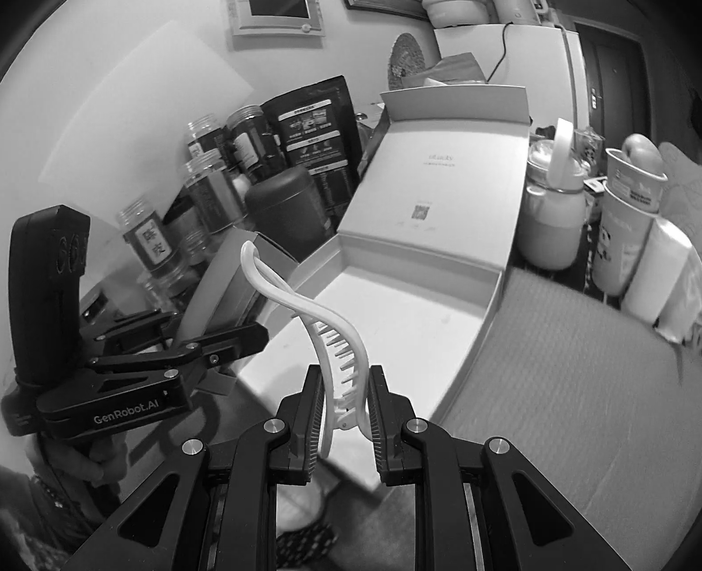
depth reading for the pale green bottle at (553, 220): 9.7 inches
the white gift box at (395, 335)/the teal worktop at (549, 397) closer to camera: the teal worktop
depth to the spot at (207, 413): 10.1 inches
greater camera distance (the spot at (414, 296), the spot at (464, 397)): the spot at (414, 296)
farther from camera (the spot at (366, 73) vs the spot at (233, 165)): the spot at (366, 73)
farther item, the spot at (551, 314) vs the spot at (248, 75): the spot at (248, 75)
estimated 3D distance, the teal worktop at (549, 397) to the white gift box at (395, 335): 6.8 inches
